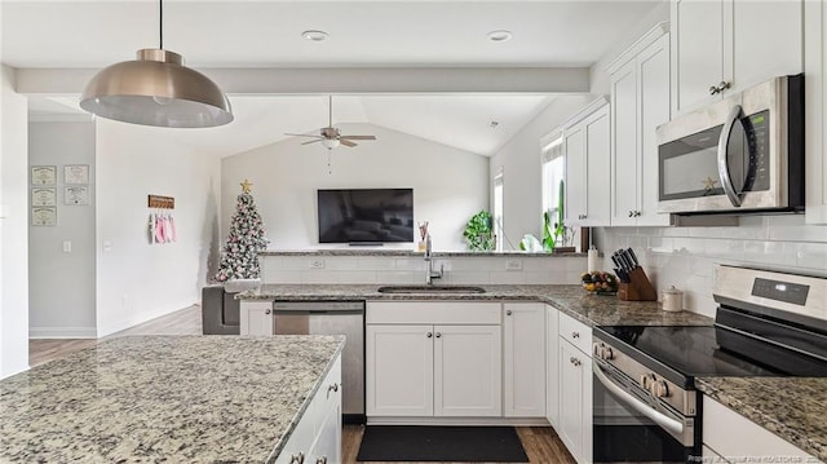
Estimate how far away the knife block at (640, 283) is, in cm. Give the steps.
Endpoints: (618, 294), (657, 294)
True span ≈ 21.6 cm
Apparent span = 657 - 618 = 39 px
Focal length ≈ 480 px
Depth = focal length * true span / apparent span = 480 * 21.6 / 39 = 265.8 cm
